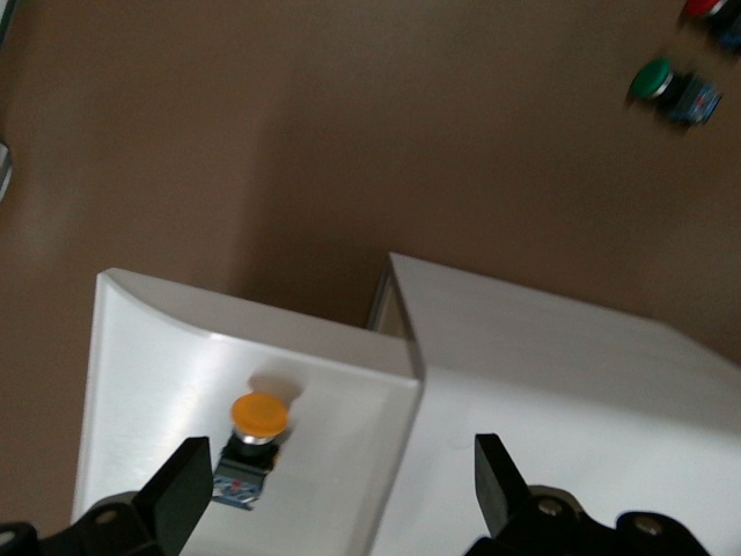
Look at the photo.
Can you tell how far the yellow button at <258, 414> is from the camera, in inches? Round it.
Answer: roughly 12 in
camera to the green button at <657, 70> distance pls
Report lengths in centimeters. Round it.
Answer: roughly 45 cm
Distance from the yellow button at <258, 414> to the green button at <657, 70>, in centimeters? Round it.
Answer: roughly 49 cm
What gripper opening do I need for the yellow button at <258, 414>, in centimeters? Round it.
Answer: roughly 4 cm
